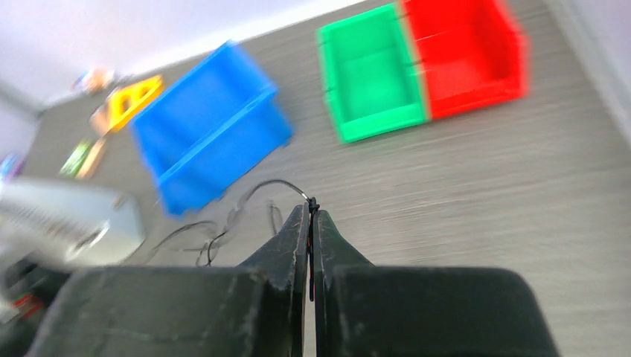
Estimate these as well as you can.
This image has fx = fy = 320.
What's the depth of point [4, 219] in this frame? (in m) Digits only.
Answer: 0.409
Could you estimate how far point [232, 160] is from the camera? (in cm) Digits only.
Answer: 48.5
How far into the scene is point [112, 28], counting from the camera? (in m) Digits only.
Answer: 0.652
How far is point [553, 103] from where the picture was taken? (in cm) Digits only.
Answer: 41.4
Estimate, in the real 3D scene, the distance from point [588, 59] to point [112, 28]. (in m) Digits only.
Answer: 0.827
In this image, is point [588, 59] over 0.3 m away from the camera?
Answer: Yes.
